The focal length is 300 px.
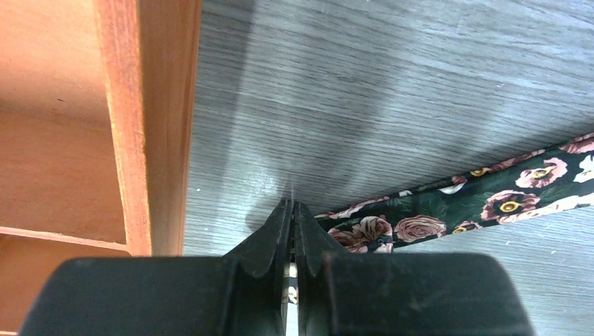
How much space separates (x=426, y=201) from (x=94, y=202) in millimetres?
129

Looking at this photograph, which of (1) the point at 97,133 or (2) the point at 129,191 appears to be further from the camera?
(1) the point at 97,133

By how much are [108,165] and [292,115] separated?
2.61 inches

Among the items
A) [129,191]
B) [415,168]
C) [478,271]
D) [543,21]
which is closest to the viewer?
[478,271]

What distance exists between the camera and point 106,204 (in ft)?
0.300

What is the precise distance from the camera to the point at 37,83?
100 mm

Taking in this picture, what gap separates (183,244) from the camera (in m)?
0.170

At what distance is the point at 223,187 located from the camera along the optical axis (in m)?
0.139

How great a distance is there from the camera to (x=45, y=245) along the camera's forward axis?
0.156 metres

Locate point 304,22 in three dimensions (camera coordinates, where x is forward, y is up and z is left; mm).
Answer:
(91, 45, -2)

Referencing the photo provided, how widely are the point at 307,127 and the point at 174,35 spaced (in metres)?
0.062

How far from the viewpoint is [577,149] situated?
12.0 centimetres

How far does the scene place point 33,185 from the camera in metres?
0.089

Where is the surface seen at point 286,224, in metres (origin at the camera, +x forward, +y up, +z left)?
(0.110, -0.020, 0.004)

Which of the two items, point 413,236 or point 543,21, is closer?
point 543,21

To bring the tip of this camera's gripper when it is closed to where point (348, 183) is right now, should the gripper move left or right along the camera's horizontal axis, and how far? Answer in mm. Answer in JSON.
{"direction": "right", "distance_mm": 26}

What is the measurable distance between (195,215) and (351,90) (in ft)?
0.323

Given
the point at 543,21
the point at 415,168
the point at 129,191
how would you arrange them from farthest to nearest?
the point at 415,168
the point at 543,21
the point at 129,191

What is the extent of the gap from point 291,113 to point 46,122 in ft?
0.290

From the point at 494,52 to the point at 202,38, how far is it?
9.4 centimetres

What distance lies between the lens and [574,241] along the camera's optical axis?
17.4 cm

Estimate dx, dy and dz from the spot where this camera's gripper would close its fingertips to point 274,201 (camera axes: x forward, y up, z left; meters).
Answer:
(-0.003, 0.002, 0.008)

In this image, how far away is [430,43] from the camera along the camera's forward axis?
0.096 metres

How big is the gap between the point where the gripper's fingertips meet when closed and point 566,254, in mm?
175

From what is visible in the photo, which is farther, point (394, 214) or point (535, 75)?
point (394, 214)

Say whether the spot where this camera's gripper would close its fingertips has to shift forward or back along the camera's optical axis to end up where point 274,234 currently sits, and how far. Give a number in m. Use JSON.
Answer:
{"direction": "back", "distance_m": 0.052}

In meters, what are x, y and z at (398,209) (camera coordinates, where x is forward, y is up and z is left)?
(0.141, -0.019, -0.047)
